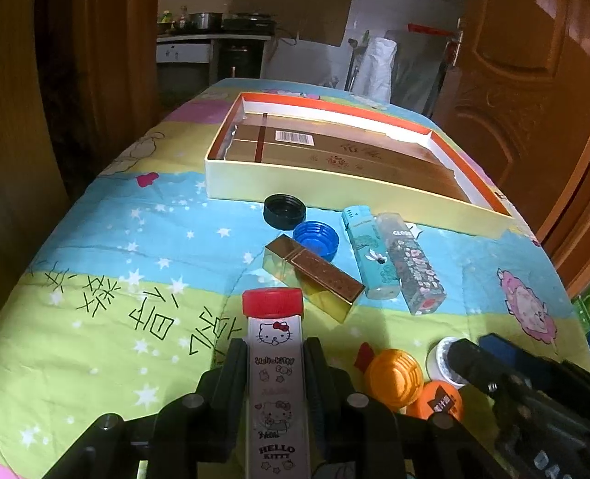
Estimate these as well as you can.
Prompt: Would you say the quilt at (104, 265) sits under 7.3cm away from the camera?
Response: No.

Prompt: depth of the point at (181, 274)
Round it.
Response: It's about 15cm away.

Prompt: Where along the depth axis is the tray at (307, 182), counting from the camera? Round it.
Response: 21cm.

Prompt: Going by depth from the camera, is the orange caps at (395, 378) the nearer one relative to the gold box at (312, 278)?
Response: Yes.

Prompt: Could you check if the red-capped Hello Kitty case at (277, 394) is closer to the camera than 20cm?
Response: Yes.

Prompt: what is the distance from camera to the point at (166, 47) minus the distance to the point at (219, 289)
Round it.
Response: Roughly 118cm.

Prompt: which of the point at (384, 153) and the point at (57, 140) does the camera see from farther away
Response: The point at (384, 153) is deeper.

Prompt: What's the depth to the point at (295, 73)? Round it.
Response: Depth: 192cm.

